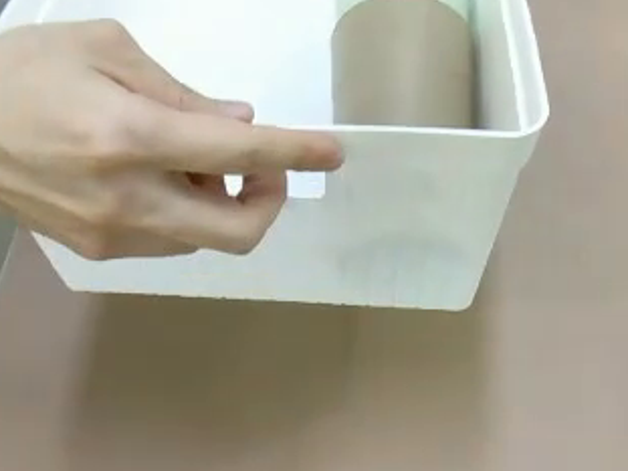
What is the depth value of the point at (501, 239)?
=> I'd estimate 0.529m.
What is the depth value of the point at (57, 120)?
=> I'd estimate 0.242m.
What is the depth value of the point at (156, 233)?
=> I'd estimate 0.268m.
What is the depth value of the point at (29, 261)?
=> I'd estimate 0.561m.
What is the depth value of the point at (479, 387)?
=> I'd estimate 0.461m.
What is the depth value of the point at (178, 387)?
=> I'd estimate 0.481m.
